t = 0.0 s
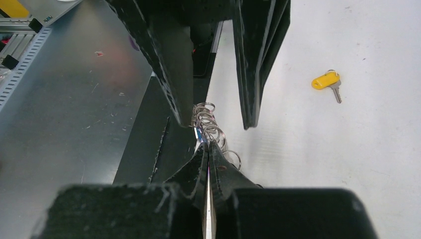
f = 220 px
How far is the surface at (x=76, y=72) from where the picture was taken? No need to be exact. About 488 mm.
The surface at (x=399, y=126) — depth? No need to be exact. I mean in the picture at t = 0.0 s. About 325 mm.
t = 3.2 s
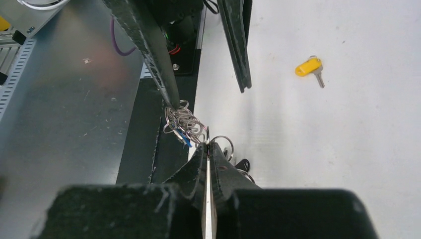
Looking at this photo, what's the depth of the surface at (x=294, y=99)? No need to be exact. About 373 mm.
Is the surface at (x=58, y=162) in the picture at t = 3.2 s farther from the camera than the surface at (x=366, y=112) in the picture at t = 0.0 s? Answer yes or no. Yes.
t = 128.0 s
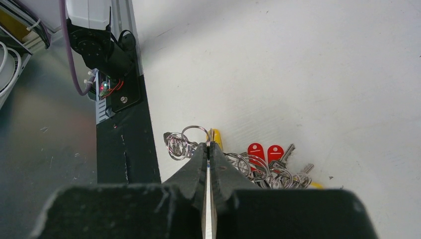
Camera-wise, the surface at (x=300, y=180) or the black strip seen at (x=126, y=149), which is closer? The surface at (x=300, y=180).
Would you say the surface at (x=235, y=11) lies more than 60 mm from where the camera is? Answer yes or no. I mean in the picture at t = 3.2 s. Yes.
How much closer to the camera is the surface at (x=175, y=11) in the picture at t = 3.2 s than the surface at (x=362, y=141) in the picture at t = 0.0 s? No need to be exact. 159 mm.
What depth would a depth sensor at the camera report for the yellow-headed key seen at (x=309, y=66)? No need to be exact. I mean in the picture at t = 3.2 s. About 379 mm.
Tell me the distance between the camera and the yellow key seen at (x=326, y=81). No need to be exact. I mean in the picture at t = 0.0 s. About 365 mm.
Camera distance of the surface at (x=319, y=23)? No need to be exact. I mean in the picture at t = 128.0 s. About 348 mm.
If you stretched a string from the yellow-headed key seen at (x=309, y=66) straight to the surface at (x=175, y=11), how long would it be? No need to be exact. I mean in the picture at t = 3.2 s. About 294 mm.
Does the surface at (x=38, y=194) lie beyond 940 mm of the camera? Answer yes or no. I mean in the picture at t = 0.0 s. No.
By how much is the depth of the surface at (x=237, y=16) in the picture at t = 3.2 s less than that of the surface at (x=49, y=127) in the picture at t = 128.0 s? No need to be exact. 374 mm.
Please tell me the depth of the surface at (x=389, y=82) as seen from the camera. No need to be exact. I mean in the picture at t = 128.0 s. About 279 mm.
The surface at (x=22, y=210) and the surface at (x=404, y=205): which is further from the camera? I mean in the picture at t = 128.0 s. The surface at (x=22, y=210).
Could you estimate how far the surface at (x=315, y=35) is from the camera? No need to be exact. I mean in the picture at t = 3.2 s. About 412 mm.
